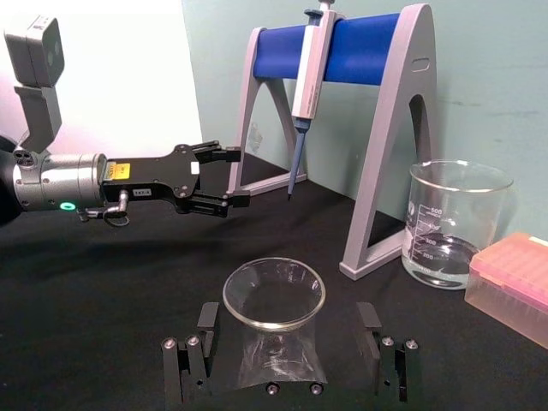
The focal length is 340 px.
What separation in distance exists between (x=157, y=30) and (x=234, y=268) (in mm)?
816

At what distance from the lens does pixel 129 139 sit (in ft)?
3.28

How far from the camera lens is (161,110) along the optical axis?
101.5 cm

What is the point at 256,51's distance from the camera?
51.7 centimetres

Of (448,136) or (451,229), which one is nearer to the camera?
(451,229)

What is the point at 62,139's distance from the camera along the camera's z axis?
36.05 inches

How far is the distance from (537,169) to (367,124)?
22.9 centimetres

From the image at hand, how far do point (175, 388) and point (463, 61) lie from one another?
414mm

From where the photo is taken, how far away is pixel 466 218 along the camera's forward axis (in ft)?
1.04

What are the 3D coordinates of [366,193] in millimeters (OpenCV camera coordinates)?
(99, -12, 355)

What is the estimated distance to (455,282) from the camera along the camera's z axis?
347 mm

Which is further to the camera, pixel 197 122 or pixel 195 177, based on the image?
pixel 197 122

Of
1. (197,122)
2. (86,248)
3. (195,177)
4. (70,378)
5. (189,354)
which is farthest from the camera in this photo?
(197,122)

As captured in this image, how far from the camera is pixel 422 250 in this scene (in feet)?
1.16

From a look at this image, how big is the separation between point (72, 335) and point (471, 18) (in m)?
0.51

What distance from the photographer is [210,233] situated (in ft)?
1.60

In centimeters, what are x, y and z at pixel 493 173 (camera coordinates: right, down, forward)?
(22.9, -3.3, 34.5)

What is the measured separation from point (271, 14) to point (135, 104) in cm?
52.7

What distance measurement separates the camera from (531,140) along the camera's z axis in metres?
0.33

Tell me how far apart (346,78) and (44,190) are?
0.33 meters

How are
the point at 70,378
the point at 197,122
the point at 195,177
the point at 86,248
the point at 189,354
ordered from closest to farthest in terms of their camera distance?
the point at 189,354 → the point at 70,378 → the point at 195,177 → the point at 86,248 → the point at 197,122

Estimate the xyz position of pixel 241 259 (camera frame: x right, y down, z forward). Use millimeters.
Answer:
(-38, 67, 424)
